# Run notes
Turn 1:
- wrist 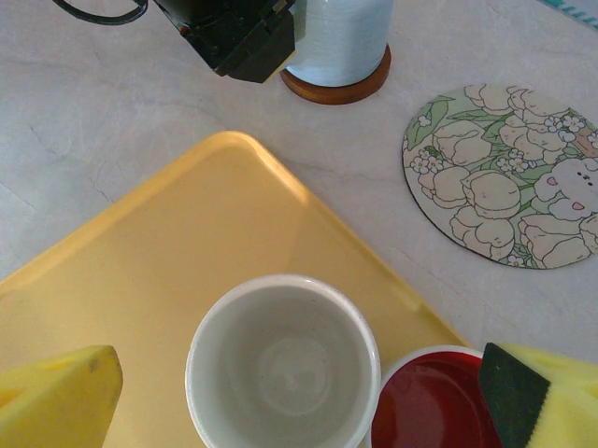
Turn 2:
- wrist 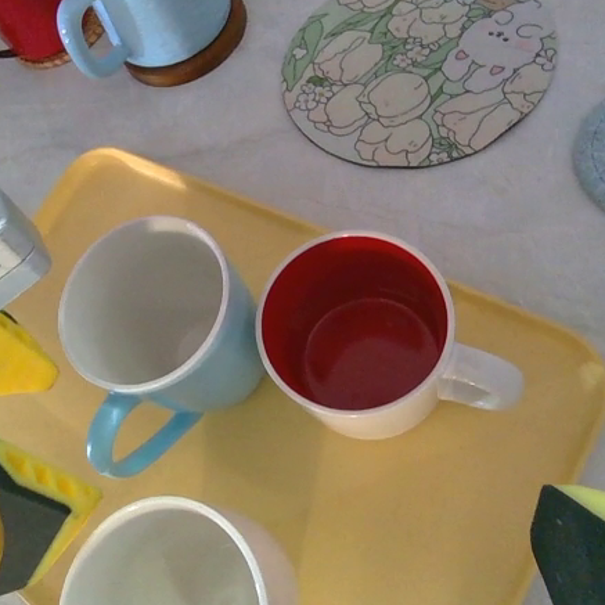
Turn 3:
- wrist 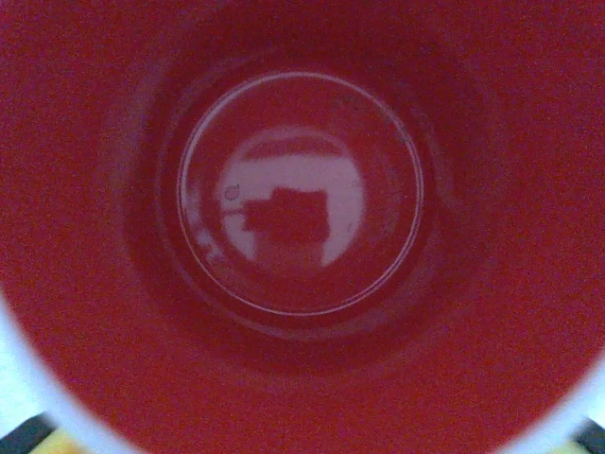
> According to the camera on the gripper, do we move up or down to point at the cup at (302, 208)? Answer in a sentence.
For pointing at the cup at (302, 208), the required shift in the wrist image is up.
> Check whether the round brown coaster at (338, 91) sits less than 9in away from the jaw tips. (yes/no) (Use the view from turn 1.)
no
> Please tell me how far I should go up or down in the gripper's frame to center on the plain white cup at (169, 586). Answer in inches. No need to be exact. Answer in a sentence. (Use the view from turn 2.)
In the wrist view, the vertical jog that puts the tool tip in line with the plain white cup at (169, 586) is 6in down.
